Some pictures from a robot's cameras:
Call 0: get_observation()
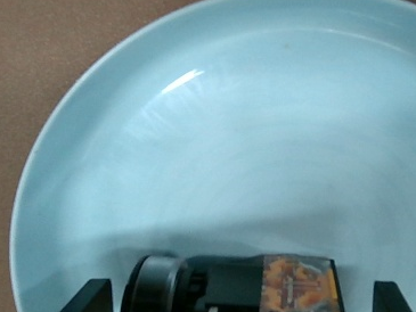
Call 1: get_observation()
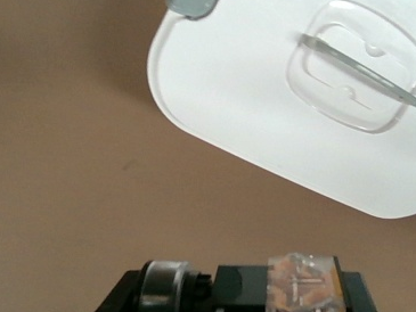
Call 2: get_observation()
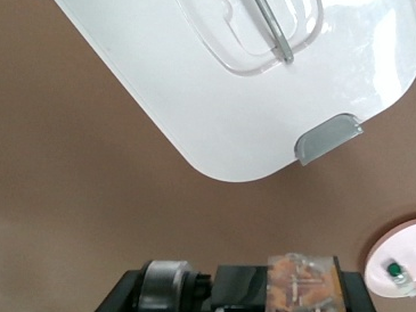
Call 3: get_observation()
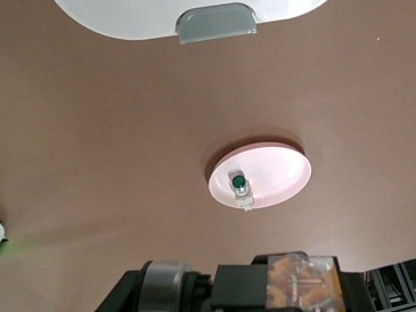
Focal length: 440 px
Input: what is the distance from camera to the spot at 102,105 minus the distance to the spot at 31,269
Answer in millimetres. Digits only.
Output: -348
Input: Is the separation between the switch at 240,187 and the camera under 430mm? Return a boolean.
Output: False
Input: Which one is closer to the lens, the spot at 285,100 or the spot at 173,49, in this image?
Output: spot at 173,49
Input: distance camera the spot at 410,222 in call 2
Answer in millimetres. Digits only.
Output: 686
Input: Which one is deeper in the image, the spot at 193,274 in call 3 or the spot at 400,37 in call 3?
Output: spot at 400,37 in call 3
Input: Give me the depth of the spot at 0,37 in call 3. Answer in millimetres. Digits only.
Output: 537
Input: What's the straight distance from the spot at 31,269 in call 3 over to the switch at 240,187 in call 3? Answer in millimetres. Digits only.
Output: 499
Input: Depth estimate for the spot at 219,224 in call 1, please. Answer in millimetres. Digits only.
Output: 607
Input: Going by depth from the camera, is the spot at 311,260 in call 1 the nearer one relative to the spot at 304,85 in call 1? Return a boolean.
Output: True
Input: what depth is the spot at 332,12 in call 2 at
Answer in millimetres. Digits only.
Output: 331
